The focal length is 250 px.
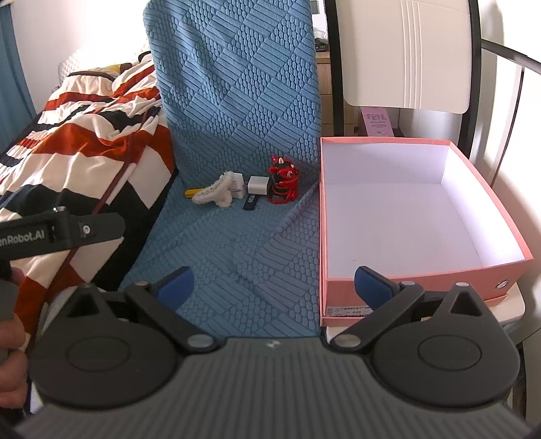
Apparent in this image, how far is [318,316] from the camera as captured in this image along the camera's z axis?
0.339 meters

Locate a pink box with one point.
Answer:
(419, 280)

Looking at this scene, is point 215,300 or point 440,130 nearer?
point 215,300

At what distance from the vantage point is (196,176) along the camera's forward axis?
0.602 m

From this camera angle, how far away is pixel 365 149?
0.499m

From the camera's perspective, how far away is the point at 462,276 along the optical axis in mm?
226

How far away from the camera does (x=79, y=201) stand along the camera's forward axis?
369 mm

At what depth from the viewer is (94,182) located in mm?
409

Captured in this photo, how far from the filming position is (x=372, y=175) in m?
0.541

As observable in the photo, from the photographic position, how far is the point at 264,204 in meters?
0.554

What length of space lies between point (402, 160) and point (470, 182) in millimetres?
167

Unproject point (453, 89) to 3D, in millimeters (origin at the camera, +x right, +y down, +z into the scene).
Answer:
(382, -255, 393)

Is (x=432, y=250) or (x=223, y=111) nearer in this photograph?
(x=432, y=250)

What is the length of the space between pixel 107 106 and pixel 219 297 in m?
0.834

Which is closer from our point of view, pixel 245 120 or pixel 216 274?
pixel 216 274

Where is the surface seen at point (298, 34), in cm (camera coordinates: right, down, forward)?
(4.4, -32.6, 39.0)

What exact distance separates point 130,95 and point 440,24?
961mm

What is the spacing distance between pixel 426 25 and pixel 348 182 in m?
0.404
